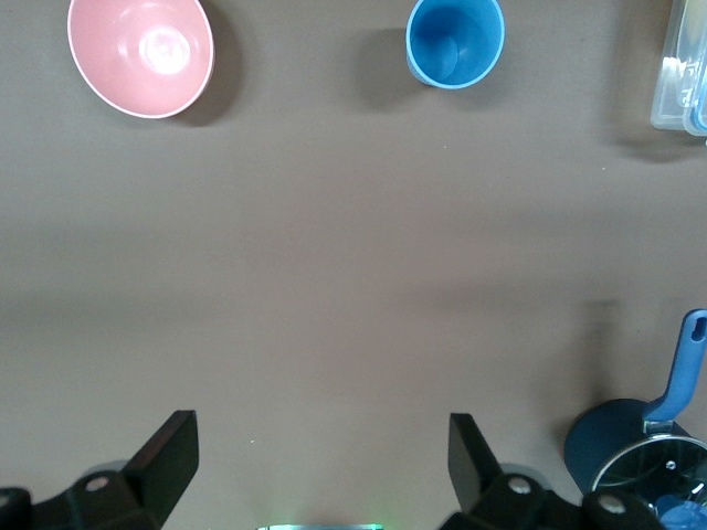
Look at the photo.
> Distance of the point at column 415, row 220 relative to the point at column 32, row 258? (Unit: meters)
0.473m
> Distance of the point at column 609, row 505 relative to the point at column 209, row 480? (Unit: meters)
0.656m
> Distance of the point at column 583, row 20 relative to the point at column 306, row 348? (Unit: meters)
0.495m
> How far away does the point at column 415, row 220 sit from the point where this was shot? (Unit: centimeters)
51.4cm
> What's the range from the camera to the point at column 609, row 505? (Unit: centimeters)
9.5cm
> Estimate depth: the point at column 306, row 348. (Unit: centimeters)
56.4cm
